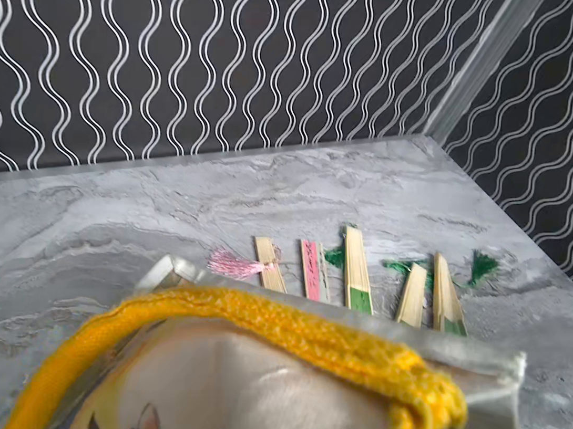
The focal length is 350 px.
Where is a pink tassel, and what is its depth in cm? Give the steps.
Position in the image: (226, 262)
Opposite edges: (210, 256), (255, 274)
Size in the image = sqrt((255 - 210)^2 + (274 - 256)^2) = 48 px
Physical size ≈ 6.1 cm
Distance = focal length * physical size / size in the image = 350 * 6.1 / 48 = 44.5 cm
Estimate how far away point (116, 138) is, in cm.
52.6
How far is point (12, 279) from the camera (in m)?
0.39
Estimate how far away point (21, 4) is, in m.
0.38
